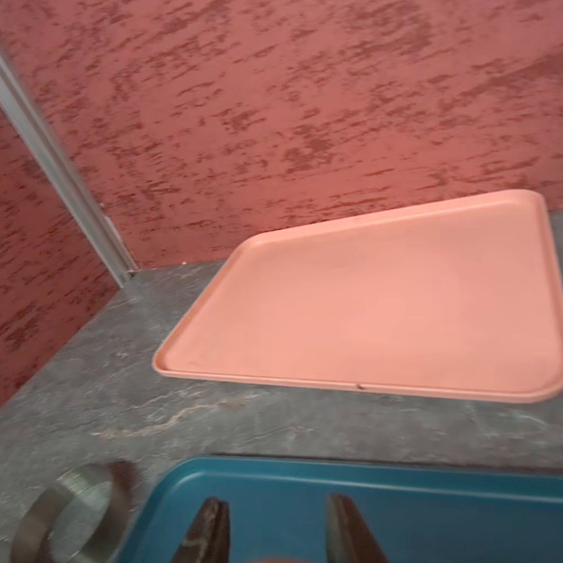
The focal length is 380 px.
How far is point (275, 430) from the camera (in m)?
0.301
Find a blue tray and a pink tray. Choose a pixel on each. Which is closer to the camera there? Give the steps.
Blue tray: pixel (527, 557), depth ≈ 18.0 cm
Pink tray: pixel (412, 301), depth ≈ 35.1 cm
Comparison: 18.0 < 35.1
Closer: blue tray
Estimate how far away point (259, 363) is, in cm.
36.7
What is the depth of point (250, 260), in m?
0.547
